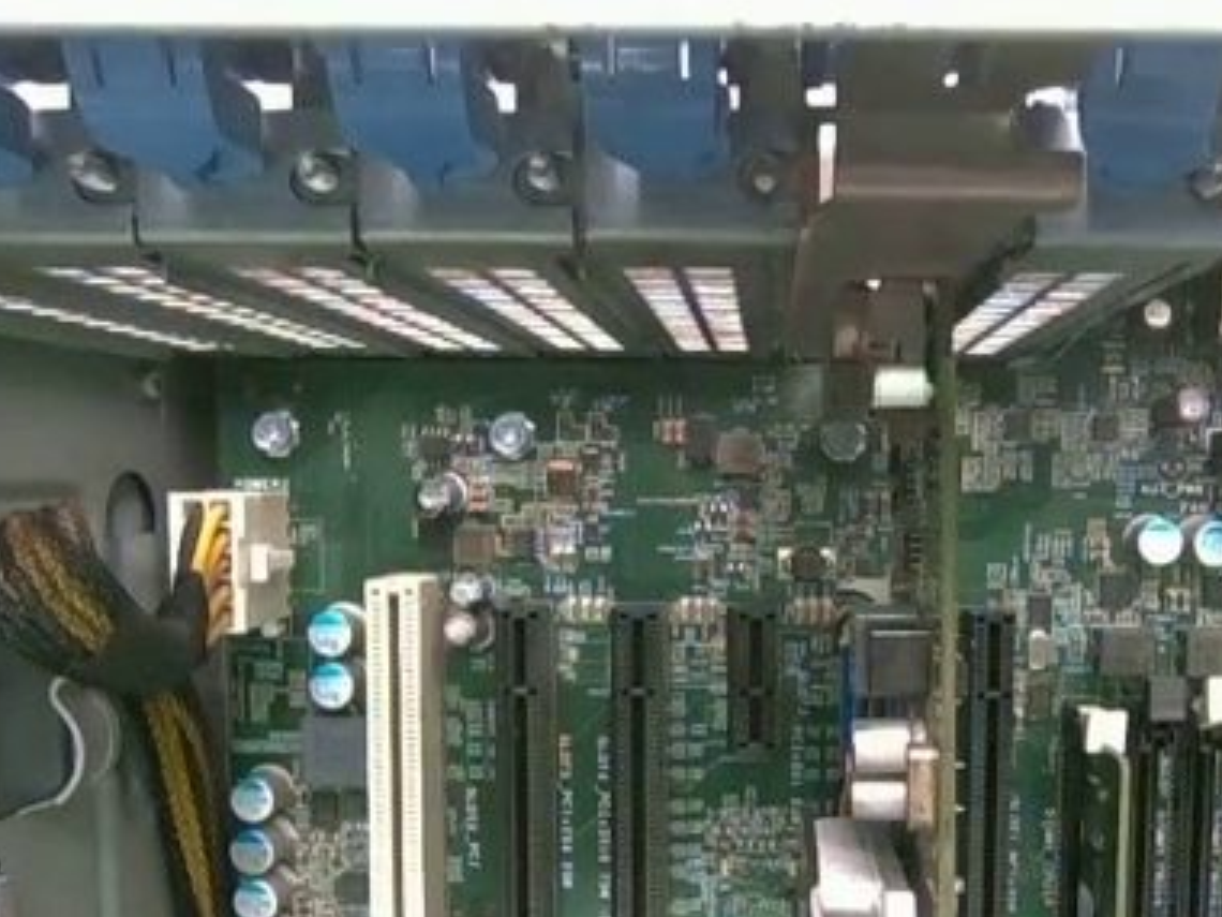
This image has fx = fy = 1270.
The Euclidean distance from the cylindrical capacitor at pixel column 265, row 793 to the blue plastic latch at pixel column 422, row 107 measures 15 cm.
